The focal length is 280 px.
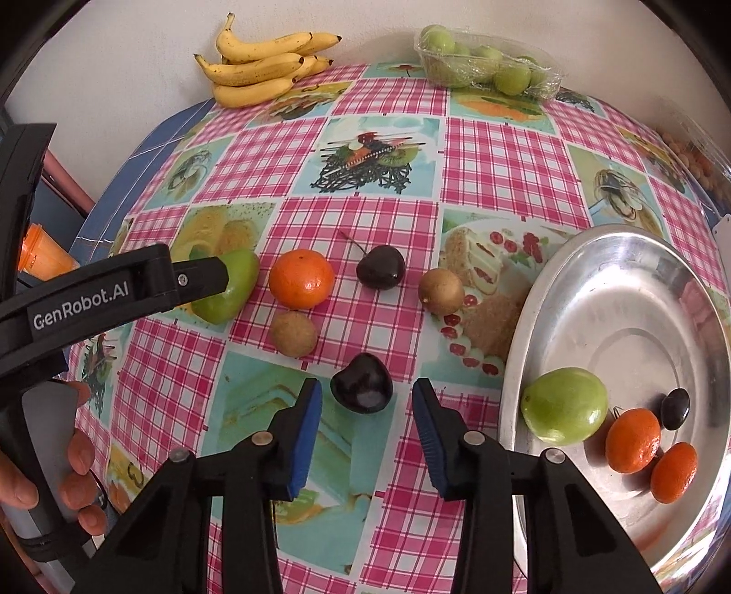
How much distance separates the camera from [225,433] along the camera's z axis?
150 mm

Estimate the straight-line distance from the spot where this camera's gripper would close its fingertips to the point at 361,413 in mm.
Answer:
22

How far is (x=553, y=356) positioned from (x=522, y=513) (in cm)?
8.8

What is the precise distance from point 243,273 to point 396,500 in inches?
6.23

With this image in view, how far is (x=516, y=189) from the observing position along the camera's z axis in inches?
6.98

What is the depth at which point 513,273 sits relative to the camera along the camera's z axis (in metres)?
0.15

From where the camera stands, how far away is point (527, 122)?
202 millimetres

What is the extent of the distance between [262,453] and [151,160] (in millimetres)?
554

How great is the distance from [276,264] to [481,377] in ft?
0.43

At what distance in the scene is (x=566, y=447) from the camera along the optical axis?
113 mm

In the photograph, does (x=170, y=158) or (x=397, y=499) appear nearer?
(x=397, y=499)

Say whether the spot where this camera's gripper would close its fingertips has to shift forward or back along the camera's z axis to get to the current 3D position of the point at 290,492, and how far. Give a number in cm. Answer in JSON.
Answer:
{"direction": "back", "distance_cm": 6.6}

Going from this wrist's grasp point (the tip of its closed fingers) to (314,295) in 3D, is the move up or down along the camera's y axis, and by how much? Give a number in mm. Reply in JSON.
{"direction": "up", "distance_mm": 47}

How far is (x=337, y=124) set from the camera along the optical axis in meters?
0.24

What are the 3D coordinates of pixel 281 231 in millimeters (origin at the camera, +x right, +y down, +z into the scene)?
(-62, -62, 199)

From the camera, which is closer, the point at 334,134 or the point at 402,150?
the point at 402,150

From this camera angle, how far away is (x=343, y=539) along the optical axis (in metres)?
0.12

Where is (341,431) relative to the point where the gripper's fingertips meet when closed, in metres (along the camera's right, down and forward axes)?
(-0.013, 0.026, 0.012)

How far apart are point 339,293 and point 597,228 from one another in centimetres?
16.9

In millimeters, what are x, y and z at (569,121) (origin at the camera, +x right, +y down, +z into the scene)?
(237, -223, 200)

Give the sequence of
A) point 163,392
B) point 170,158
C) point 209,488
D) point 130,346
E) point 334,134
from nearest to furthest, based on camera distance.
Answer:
point 209,488, point 163,392, point 130,346, point 334,134, point 170,158

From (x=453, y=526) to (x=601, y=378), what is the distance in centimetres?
12.1

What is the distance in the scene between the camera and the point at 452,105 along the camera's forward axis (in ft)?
0.74

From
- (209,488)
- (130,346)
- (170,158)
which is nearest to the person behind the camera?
(209,488)

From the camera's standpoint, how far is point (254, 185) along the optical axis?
0.745 feet

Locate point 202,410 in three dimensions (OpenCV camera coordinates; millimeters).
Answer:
(-109, 65, 158)

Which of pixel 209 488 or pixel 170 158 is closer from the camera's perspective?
pixel 209 488
